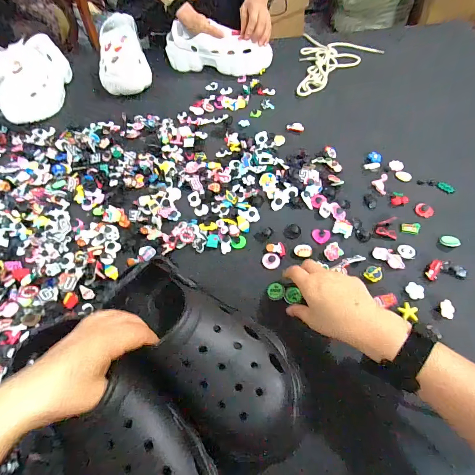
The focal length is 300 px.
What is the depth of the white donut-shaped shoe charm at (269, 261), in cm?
45.7
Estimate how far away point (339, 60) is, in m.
0.73
